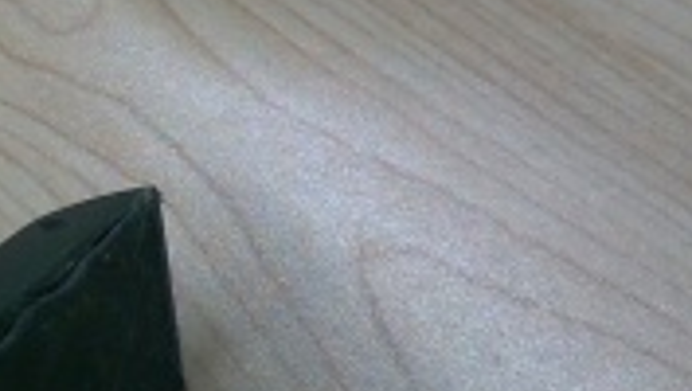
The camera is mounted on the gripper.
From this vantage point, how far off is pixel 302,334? 10.1cm
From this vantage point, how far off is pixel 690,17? 11.0cm
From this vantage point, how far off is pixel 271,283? 10.4cm
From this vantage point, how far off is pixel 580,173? 10.3cm
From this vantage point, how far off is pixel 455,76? 11.2cm
